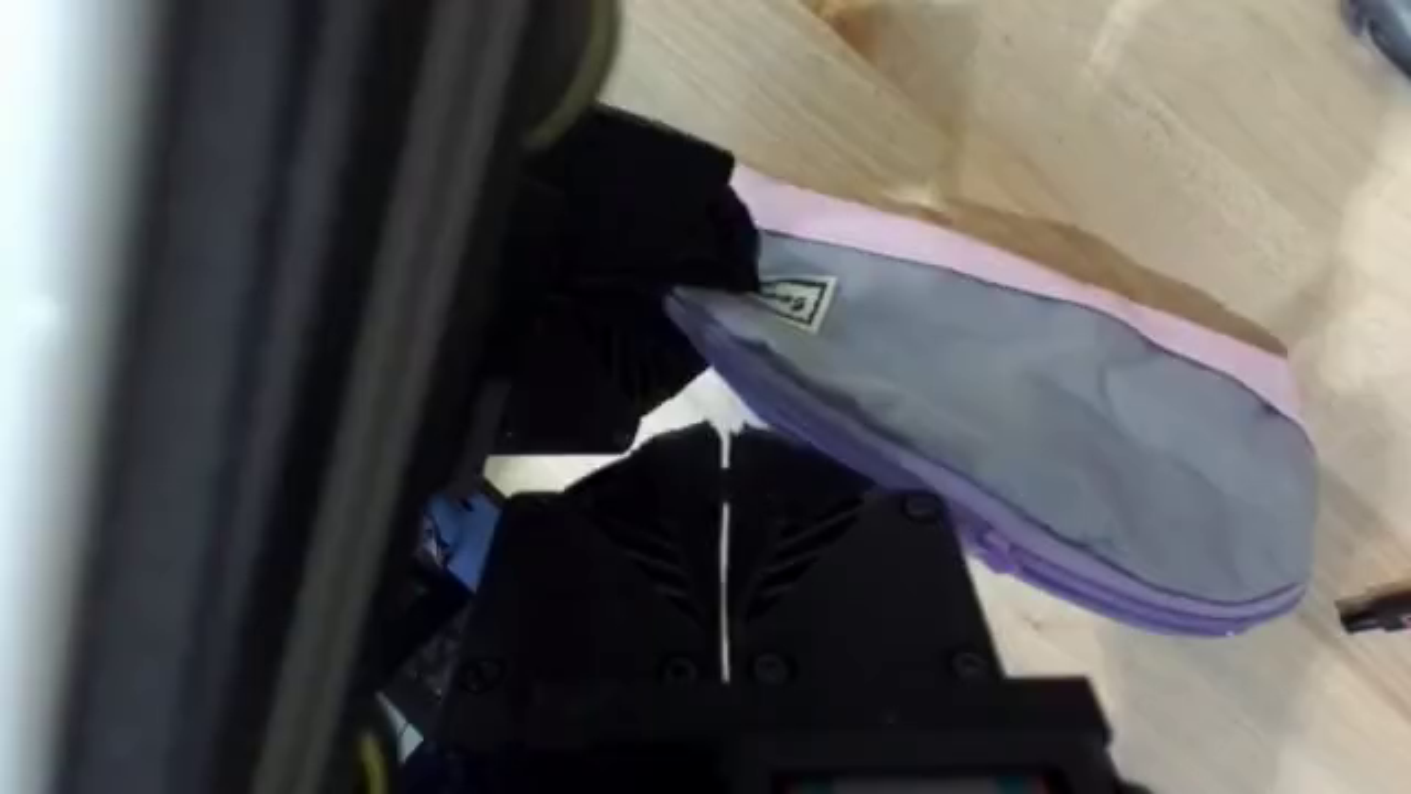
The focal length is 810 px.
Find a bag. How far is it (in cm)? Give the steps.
Location: (1006, 389)
Edge pixels: (691, 289), (1309, 531)
Apparent span = √((1309 − 691)² + (531 − 289)²) = 664 px
Physical span ≈ 17.7 cm
Distance from the camera = focal length × physical span ÷ apparent span = 810 × 17.7 ÷ 664 = 21.6 cm
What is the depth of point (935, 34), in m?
0.250
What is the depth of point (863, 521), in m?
0.145
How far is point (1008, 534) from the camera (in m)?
0.203
